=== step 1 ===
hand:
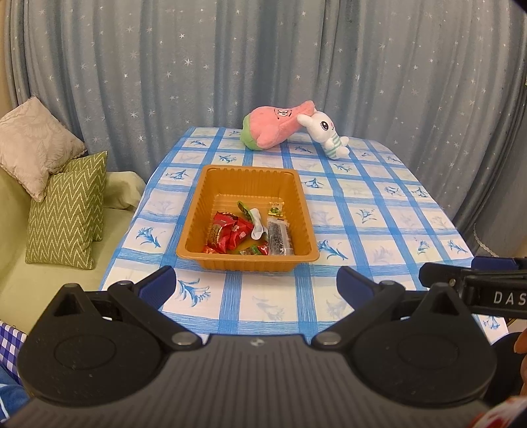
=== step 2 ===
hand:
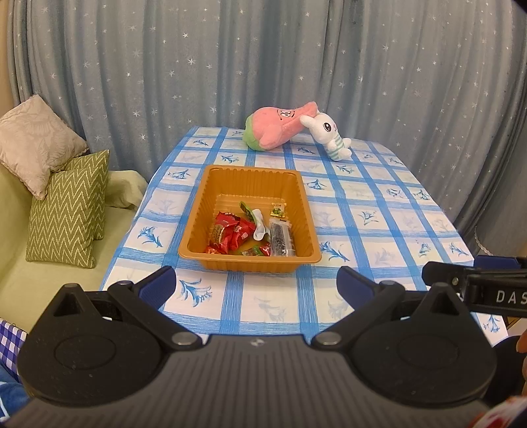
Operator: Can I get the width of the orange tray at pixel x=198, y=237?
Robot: 215 millimeters.
